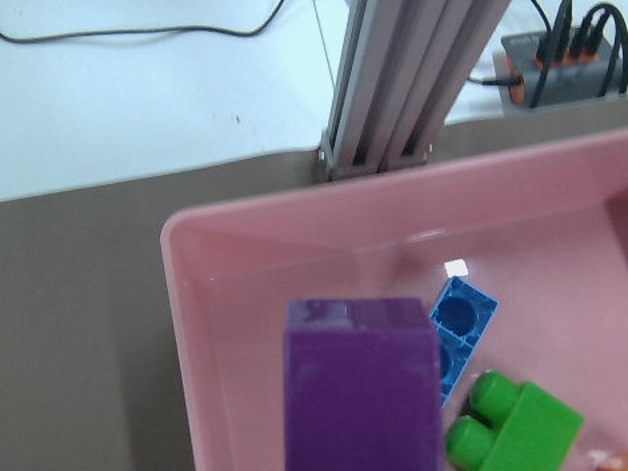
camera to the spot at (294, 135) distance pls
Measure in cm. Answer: 54.3 cm.
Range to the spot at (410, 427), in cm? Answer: 12.0 cm.
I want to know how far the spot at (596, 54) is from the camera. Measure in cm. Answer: 57.1 cm.
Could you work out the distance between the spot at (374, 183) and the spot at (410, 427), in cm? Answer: 19.9 cm.
